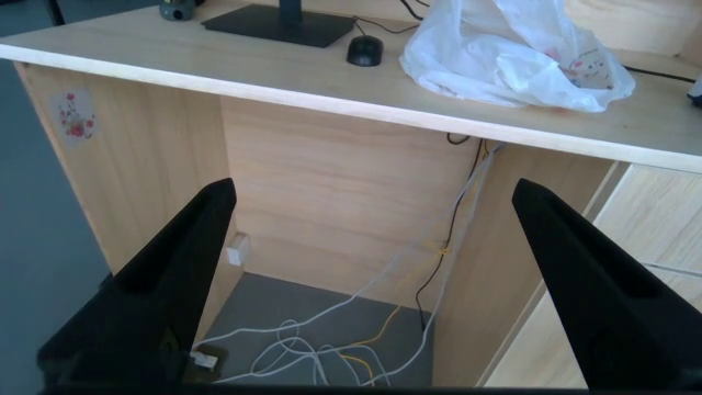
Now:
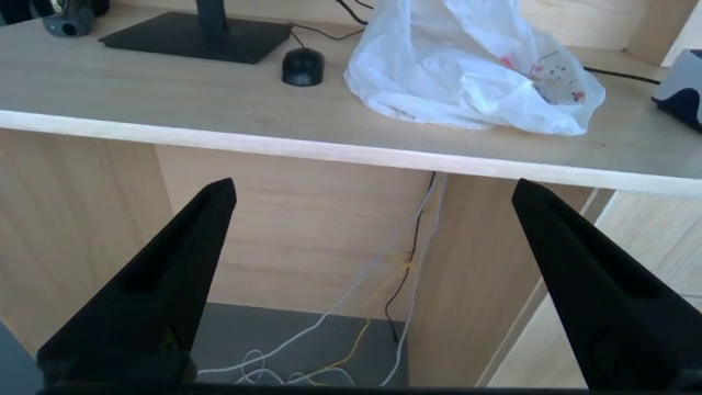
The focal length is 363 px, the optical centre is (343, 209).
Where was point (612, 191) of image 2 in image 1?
[627, 164]
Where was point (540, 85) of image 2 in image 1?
[578, 78]
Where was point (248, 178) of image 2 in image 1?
[301, 158]
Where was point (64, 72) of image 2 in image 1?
[178, 45]
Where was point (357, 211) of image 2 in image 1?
[397, 197]
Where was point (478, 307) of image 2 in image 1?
[504, 285]
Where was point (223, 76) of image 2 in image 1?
[298, 55]
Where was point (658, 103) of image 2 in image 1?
[693, 100]
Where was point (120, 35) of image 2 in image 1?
[214, 19]
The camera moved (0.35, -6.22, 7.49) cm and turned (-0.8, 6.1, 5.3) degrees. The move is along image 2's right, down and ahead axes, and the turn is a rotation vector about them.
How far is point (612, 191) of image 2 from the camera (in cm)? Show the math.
Same point in image 1: (627, 164)
Lens distortion: small
Corrected for the turn = (627, 164) rotated by (0.8, -6.1, -5.3) degrees = (565, 140)
Disparity in y = 140 - 191 = -51 px
Pixels from centre = 140 - 209 = -69 px
Depth = (focal length * move down - pixels from centre * move ahead) / disparity = (363 * (-6.22) - (-69) * 7.49) / (-51) = (-2257.86 - (-516.81)) / (-51) = -1741.05 / (-51) = 34.1 cm
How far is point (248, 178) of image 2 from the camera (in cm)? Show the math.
Same point in image 1: (301, 158)
Lens distortion: small
Corrected for the turn = (301, 158) rotated by (0.8, -6.1, -5.3) degrees = (256, 158)
Disparity in y = 158 - 178 = -20 px
Pixels from centre = 158 - 209 = -51 px
Depth = (focal length * move down - pixels from centre * move ahead) / disparity = (363 * (-6.22) - (-51) * 7.49) / (-20) = (-2257.86 - (-381.99)) / (-20) = -1875.87 / (-20) = 93.8 cm
